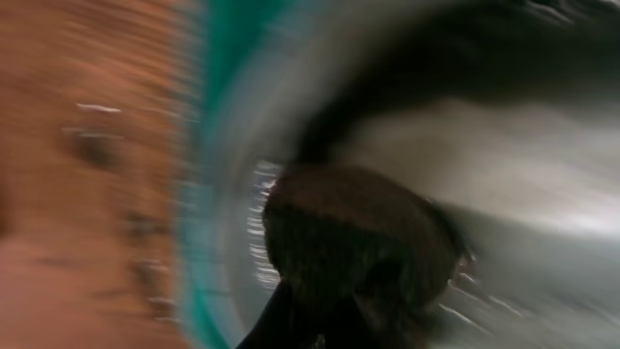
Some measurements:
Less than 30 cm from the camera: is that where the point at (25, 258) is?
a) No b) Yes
b
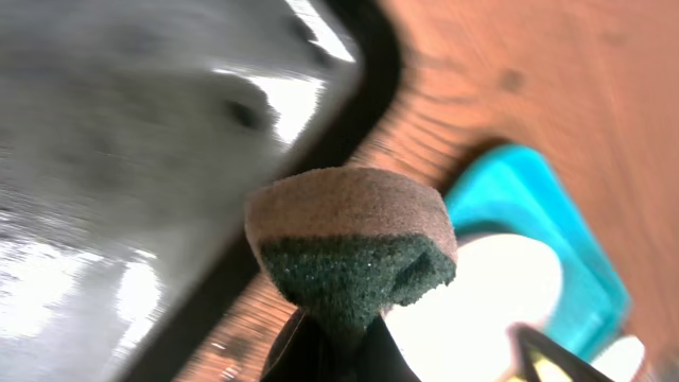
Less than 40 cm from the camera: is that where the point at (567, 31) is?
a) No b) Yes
b
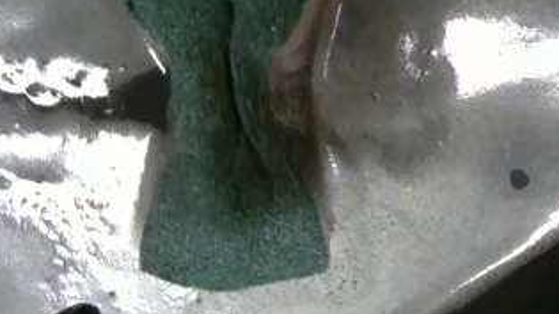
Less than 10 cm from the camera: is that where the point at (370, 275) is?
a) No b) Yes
a
